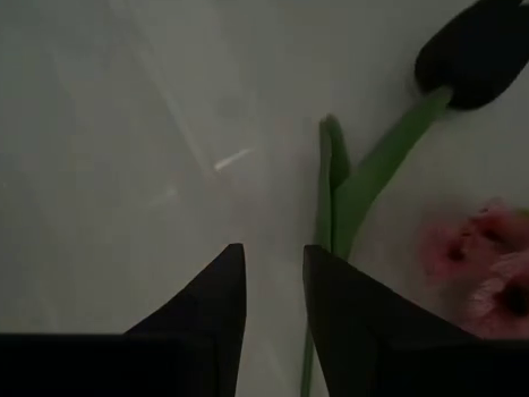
**Splitting the image down the middle, would the right piece hold less or more of the green stem at x=374, y=176 than the left piece?
1: more
2: less**
1

**If the photo is trimmed a little at a time from the bottom, which of the green stem at x=374, y=176 or the dark tulip at x=484, y=47 gets cut off first?
1: the dark tulip
2: the green stem**
2

**When handing tools across in bottom-to-top image order, which of the dark tulip at x=484, y=47 or the green stem at x=374, y=176 passes over first?
1: the green stem
2: the dark tulip**
1

**If the picture were rotated 270 degrees clockwise, would the dark tulip at x=484, y=47 appear above or below the green stem at x=374, y=176?
1: below
2: above**
2

